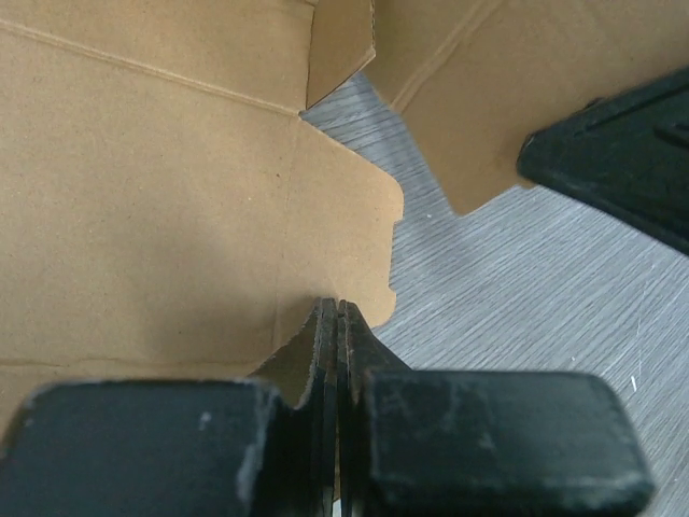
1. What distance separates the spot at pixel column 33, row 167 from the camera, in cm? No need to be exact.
12
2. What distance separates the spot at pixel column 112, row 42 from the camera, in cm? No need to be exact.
13
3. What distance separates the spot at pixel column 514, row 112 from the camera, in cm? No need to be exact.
13
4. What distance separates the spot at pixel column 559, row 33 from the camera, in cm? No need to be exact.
11
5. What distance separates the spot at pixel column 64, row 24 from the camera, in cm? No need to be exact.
12
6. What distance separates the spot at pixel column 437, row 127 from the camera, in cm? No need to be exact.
15
